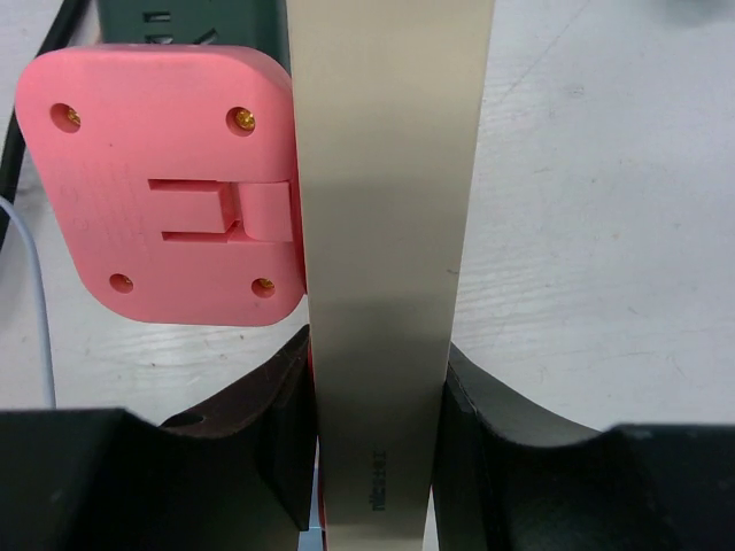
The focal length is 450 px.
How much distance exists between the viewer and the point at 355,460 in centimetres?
11.2

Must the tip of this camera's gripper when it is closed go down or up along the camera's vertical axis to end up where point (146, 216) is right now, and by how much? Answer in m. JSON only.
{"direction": "up", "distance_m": 0.032}

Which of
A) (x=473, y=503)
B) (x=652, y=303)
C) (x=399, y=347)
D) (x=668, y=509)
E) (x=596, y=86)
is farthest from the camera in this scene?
(x=652, y=303)

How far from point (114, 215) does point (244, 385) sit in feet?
0.15

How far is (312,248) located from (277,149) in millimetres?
24

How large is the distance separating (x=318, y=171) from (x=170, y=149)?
0.118ft

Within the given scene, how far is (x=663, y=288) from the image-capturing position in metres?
0.21

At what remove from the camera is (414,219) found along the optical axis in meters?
0.08

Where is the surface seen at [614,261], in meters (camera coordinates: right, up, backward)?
(0.110, 0.010, -0.207)

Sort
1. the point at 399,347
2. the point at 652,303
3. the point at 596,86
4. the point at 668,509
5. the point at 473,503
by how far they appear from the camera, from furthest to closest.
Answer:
the point at 652,303 → the point at 596,86 → the point at 399,347 → the point at 473,503 → the point at 668,509

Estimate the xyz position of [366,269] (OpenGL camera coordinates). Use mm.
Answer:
(-2, 3, -85)

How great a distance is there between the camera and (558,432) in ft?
0.13

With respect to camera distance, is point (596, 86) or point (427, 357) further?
point (596, 86)

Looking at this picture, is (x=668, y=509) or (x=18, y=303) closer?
(x=668, y=509)

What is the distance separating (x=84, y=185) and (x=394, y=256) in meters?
0.07

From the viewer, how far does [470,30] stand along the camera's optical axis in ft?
0.21

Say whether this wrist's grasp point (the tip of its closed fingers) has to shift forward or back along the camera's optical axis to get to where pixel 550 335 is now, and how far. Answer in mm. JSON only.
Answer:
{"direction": "forward", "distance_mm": 65}

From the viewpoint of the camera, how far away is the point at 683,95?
192 millimetres

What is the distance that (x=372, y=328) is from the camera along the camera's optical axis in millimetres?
92

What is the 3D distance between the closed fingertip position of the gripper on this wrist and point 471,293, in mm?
76

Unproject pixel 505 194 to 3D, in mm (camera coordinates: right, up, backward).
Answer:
(57, 39, -200)

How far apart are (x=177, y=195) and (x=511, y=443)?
0.268 ft

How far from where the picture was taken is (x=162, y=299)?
0.11 m

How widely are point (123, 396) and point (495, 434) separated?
214 millimetres

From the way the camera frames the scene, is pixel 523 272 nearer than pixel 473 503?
No

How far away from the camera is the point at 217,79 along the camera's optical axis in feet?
0.27

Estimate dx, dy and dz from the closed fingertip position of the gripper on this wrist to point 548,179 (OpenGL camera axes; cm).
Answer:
(7.7, 6.3, -5.0)
